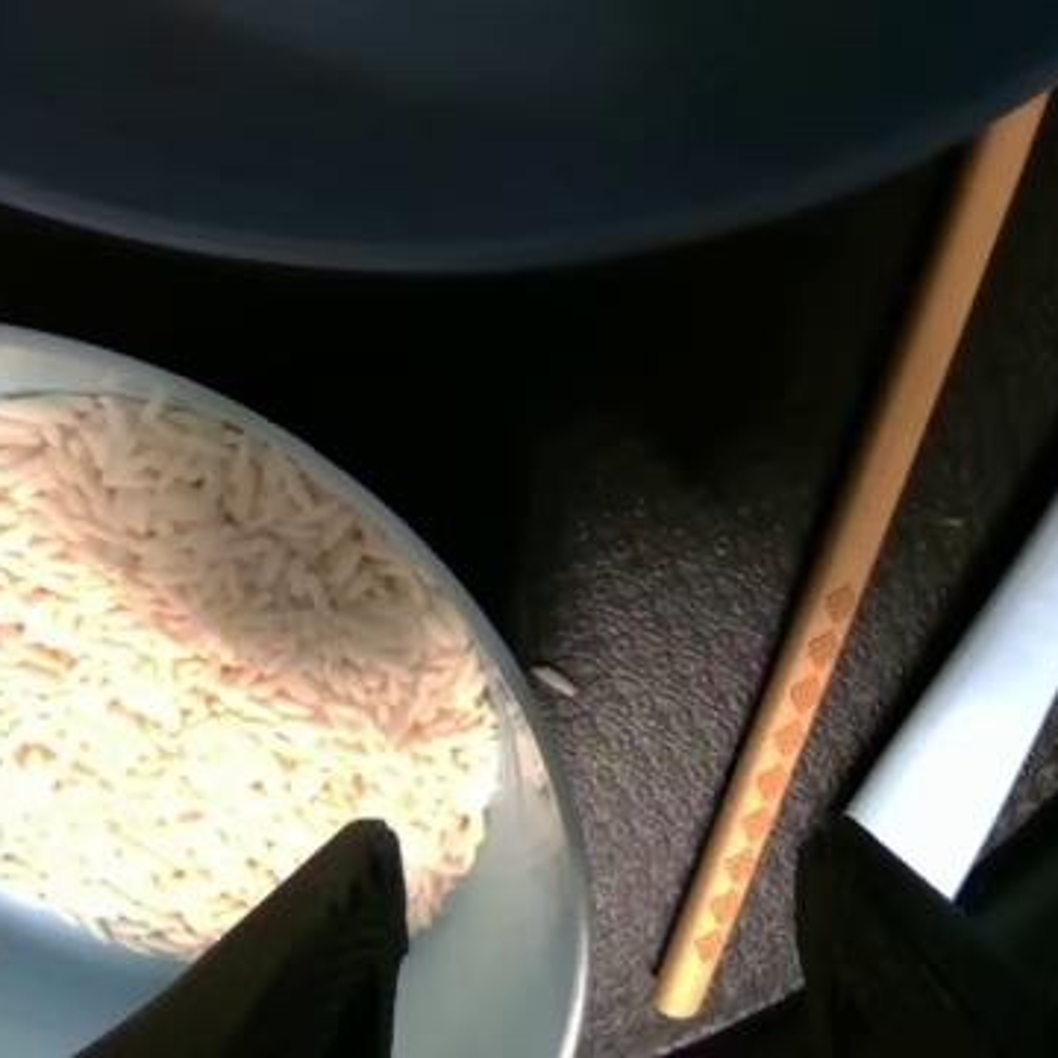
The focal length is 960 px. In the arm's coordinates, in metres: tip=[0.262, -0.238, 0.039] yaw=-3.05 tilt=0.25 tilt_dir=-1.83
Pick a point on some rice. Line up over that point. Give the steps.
Rice: at (95, 648)
Spot straight below the gripper: (569, 699)
Offset right in the picture ≈ -0.060 m
Offset up in the picture ≈ 0.013 m
Picture right, in the arm's axes = (cos(yaw), sin(yaw)) = (cos(-3.05), sin(-3.05)) = (-0.996, -0.091)
Picture up, in the arm's axes = (-sin(yaw), cos(yaw)) = (0.091, -0.996)
Move = offset right × picture right + offset up × picture up = -0.060 × (-0.996, -0.091) + 0.013 × (0.091, -0.996) = (0.061, -0.007) m
New position = tip + move = (0.262, -0.238) + (0.061, -0.007) = (0.323, -0.245) m
Distance to move = √(0.061² + (-0.007)²) = 0.061 m
Lined up before the move (within 0.02 m)? 0.061 ≥ 0.02, so no
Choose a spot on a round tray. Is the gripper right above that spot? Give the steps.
Round tray: at (656, 530)
Spot straight below the gripper: (569, 699)
Offset right in the picture ≈ 0.012 m
Offset up in the picture ≈ 0.025 m
Picture right, in the arm's axes = (cos(yaw), sin(yaw)) = (cos(-3.05), sin(-3.05)) = (-0.996, -0.091)
Picture up, in the arm's axes = (-sin(yaw), cos(yaw)) = (0.091, -0.996)
Move = offset right × picture right + offset up × picture up = 0.012 × (-0.996, -0.091) + 0.025 × (0.091, -0.996) = (-0.010, -0.026) m
New position = tip + move = (0.262, -0.238) + (-0.010, -0.026) = (0.252, -0.264) m
Distance to move = √((-0.010)² + (-0.026)²) = 0.028 m
Lined up (within 0.02 m)? 0.028 ≥ 0.02, so no
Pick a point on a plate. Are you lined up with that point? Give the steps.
Plate: at (392, 119)
Spot straight below the gripper: (569, 699)
Offset right in the picture ≈ -0.021 m
Offset up in the picture ≈ 0.076 m
Picture right, in the arm's axes = (cos(yaw), sin(yaw)) = (cos(-3.05), sin(-3.05)) = (-0.996, -0.091)
Picture up, in the arm's axes = (-sin(yaw), cos(yaw)) = (0.091, -0.996)
Move = offset right × picture right + offset up × picture up = -0.021 × (-0.996, -0.091) + 0.076 × (0.091, -0.996) = (0.028, -0.074) m
New position = tip + move = (0.262, -0.238) + (0.028, -0.074) = (0.290, -0.312) m
Distance to move = √(0.028² + (-0.074)²) = 0.079 m
Lined up (within 0.02 m)? 0.079 ≥ 0.02, so no
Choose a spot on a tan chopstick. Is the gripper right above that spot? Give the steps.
Tan chopstick: at (850, 589)
Spot straight below the gripper: (569, 699)
Offset right in the picture ≈ 0.039 m
Offset up in the picture ≈ 0.018 m
Picture right, in the arm's axes = (cos(yaw), sin(yaw)) = (cos(-3.05), sin(-3.05)) = (-0.996, -0.091)
Picture up, in the arm's axes = (-sin(yaw), cos(yaw)) = (0.091, -0.996)
Move = offset right × picture right + offset up × picture up = 0.039 × (-0.996, -0.091) + 0.018 × (0.091, -0.996) = (-0.037, -0.021) m
New position = tip + move = (0.262, -0.238) + (-0.037, -0.021) = (0.225, -0.259) m
Distance to move = √((-0.037)² + (-0.021)²) = 0.043 m
Lined up (within 0.02 m)? 0.043 ≥ 0.02, so no
